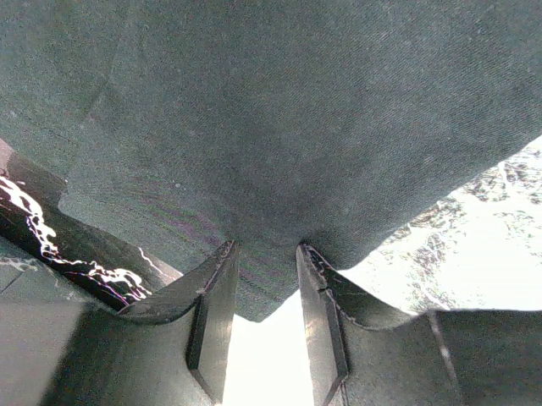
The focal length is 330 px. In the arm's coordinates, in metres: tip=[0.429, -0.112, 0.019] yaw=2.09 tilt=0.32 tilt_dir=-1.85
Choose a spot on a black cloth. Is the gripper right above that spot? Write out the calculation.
Black cloth: pixel (296, 127)
Spot straight below the gripper: (269, 243)
Offset right in the picture ≈ 0.009 m
Offset up in the picture ≈ 0.057 m
Picture right, in the arm's axes = (cos(yaw), sin(yaw)) = (cos(2.09), sin(2.09)) = (-0.496, 0.868)
Picture up, in the arm's axes = (-sin(yaw), cos(yaw)) = (-0.868, -0.496)
Move = offset right × picture right + offset up × picture up = 0.009 × (-0.496, 0.868) + 0.057 × (-0.868, -0.496) = (-0.054, -0.020) m
Goal = tip + move = (0.429, -0.112) + (-0.054, -0.020) = (0.375, -0.132) m
Distance to move = √((-0.054)² + (-0.020)²) = 0.058 m
Lined up (within 0.02 m)? 0.058 ≥ 0.02, so no
